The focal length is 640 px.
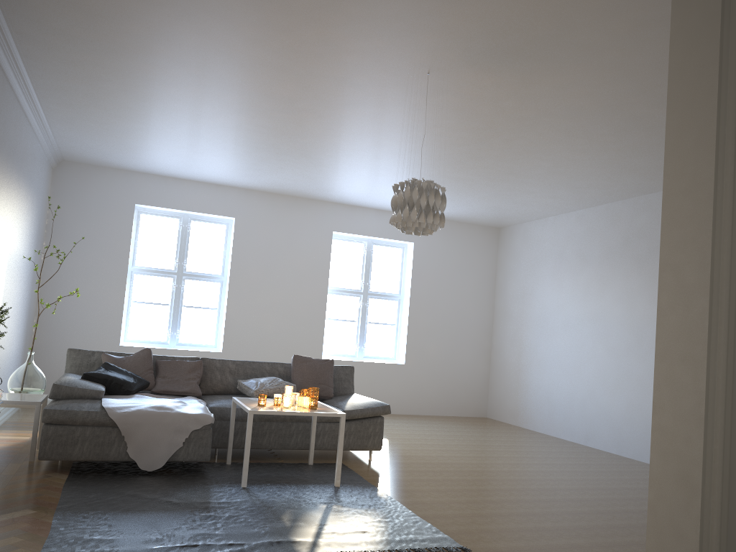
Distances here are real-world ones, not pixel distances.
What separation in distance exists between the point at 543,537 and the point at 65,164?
259 inches

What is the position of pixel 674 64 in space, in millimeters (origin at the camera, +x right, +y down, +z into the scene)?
(736, -533, 1531)

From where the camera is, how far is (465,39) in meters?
3.66

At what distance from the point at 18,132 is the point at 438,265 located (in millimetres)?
5571

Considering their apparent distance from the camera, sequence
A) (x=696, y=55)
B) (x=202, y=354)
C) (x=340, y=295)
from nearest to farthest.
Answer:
(x=696, y=55), (x=202, y=354), (x=340, y=295)

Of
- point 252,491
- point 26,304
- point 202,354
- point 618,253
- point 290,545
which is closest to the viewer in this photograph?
point 290,545

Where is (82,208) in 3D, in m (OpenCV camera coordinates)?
(-3.36, -0.92, 7.49)

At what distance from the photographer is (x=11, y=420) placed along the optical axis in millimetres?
5899

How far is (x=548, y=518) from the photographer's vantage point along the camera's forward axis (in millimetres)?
4025

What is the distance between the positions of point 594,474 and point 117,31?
5.06 m

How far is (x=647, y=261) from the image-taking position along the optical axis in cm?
669

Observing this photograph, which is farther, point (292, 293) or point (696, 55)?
point (292, 293)

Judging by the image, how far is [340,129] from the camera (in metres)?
5.45

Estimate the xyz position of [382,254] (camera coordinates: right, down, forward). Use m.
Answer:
(0.21, -0.45, 9.09)

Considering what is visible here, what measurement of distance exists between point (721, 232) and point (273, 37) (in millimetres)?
3101

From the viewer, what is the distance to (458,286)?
9.21 m

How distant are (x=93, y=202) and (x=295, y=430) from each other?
4.19 m

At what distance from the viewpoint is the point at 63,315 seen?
7.37 metres

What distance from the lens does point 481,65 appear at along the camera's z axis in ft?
13.1

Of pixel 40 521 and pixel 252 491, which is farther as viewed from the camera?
pixel 252 491

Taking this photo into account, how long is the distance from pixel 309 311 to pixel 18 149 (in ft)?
13.3

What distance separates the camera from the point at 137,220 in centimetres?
791

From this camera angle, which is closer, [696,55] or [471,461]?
[696,55]
